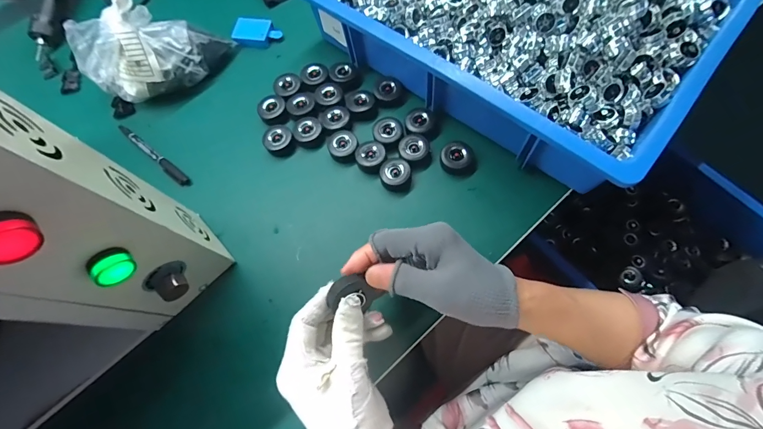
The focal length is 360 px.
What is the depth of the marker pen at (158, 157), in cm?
47.4
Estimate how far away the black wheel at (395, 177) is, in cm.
43.3
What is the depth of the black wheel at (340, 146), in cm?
44.8
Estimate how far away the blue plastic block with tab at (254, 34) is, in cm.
52.8
